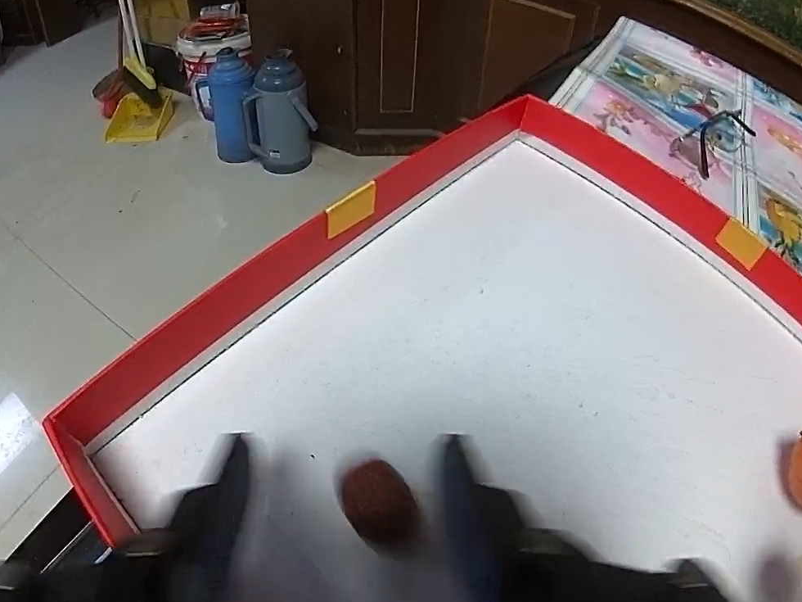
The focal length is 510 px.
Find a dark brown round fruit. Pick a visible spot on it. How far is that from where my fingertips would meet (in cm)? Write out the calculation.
Where the fingertips would meet: at (345, 447), depth ~ 13.1 cm
Dark brown round fruit: at (376, 499), depth ~ 13.1 cm
Forward = object depth - fingertip depth = 13.1 - 13.1 = 0.0 cm
Right of the fingertips ~ 0.9 cm
Down from the fingertips ~ 1.5 cm
Distance = sqrt(forward**2 + right**2 + down**2) = sqrt(0.0**2 + 0.9**2 + 1.5**2) = 1.7 cm
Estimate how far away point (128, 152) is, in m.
1.64
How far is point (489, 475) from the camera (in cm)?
14.5
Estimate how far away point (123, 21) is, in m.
1.51
